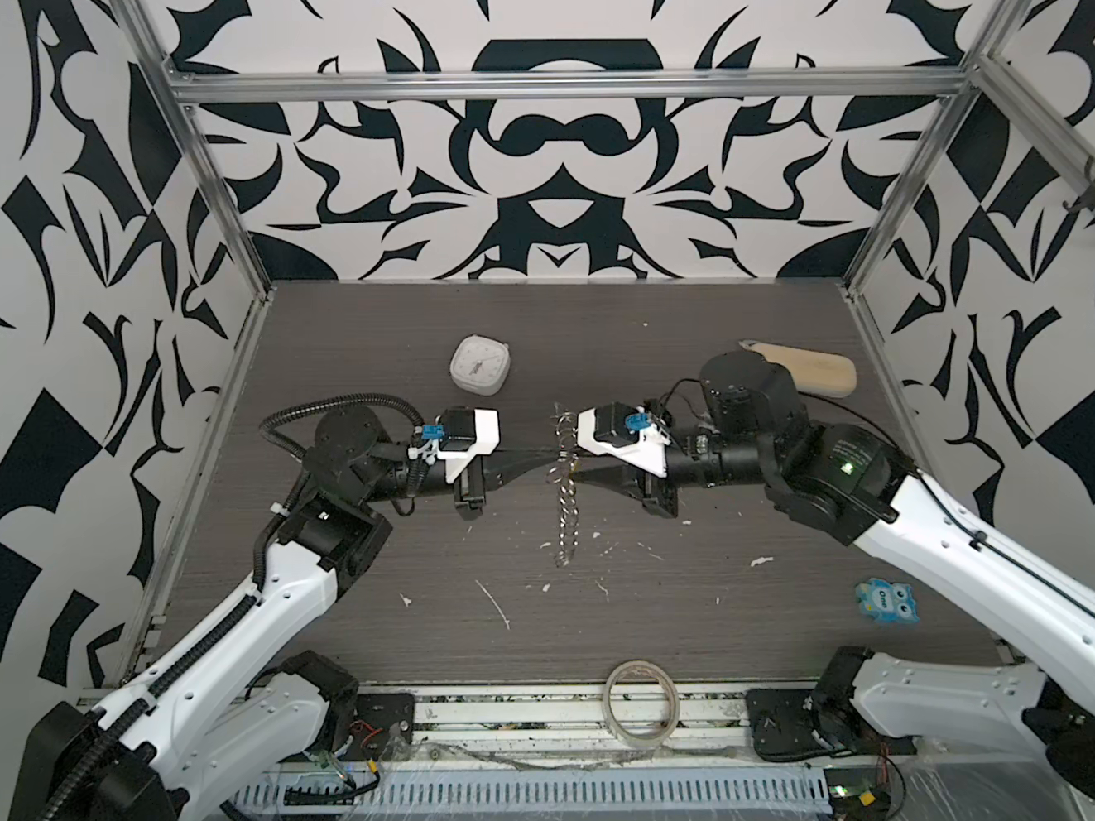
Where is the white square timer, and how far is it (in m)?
(479, 364), 1.068 m
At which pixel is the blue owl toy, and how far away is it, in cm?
(895, 604), 83.3 cm
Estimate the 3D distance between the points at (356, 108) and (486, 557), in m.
0.715
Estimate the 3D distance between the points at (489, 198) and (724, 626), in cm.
77.8
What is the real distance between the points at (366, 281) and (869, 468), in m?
1.015
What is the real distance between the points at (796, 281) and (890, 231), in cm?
18.5
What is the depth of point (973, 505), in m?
0.957
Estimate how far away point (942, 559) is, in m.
0.443
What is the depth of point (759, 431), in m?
0.511
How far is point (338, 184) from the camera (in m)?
1.104
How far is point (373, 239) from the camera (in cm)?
119.2
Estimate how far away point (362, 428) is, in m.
0.543
